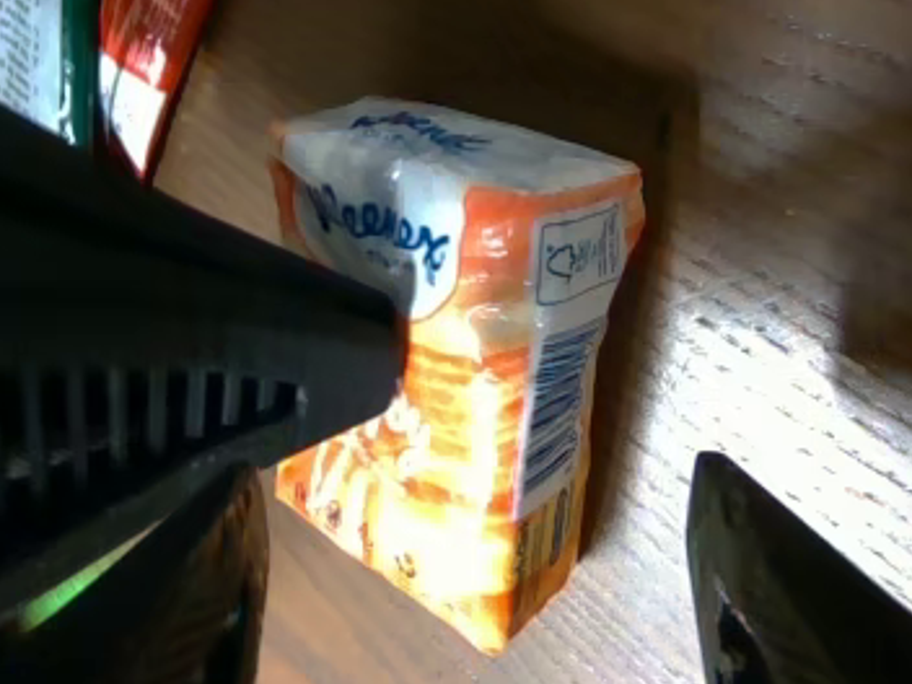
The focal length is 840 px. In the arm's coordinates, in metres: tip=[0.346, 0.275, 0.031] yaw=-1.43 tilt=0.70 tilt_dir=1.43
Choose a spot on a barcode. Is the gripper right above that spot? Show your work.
Barcode: at (547, 421)
Where the gripper would land: (592, 438)
Offset right in the image ~ -0.005 m
Offset up in the image ~ 0.004 m
Image right, in the arm's axes = (cos(yaw), sin(yaw)) = (cos(-1.43), sin(-1.43)) = (0.140, -0.990)
Image up, in the arm's axes = (-sin(yaw), cos(yaw)) = (0.990, 0.140)
Move = offset right * image right + offset up * image up = -0.005 * (0.140, -0.990) + 0.004 * (0.990, 0.140) = (0.003, 0.006) m
Target = tip + move = (0.346, 0.275) + (0.003, 0.006) = (0.349, 0.281) m
Distance to move = sqrt(0.003**2 + 0.006**2) = 0.007 m
Lined up (within 0.02 m)? 0.007 < 0.02, so yes
